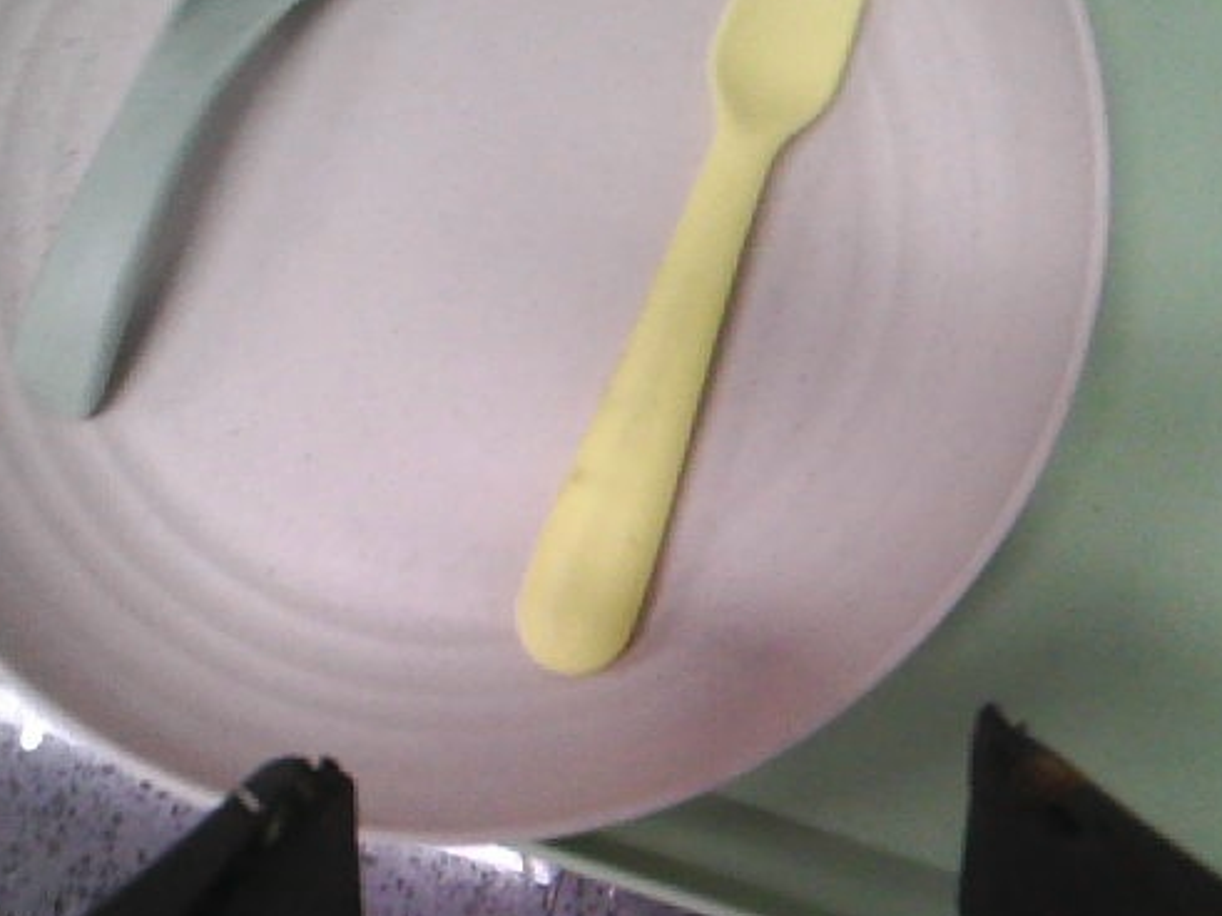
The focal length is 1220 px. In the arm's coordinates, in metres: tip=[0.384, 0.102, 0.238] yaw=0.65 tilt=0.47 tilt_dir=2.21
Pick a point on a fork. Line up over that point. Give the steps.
Fork: at (688, 359)
Where the gripper would land: (654, 749)
Gap right in the image ≈ 0.008 m
Gap up in the image ≈ 0.072 m
Image right, in the arm's axes = (cos(yaw), sin(yaw)) = (cos(0.65), sin(0.65)) = (0.796, 0.605)
Image up, in the arm's axes = (-sin(yaw), cos(yaw)) = (-0.605, 0.796)
Move = gap right × image right + gap up × image up = 0.008 × (0.796, 0.605) + 0.072 × (-0.605, 0.796) = (-0.037, 0.062) m
New position = tip + move = (0.384, 0.102) + (-0.037, 0.062) = (0.347, 0.164) m
Distance to move = √((-0.037)² + 0.062²) = 0.072 m
Lined up already (within 0.02 m)? 0.072 ≥ 0.02, so no
